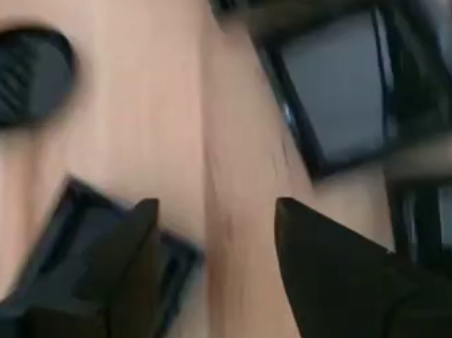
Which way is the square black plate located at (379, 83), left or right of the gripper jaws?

right

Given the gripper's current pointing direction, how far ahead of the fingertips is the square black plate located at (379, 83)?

5.1 cm

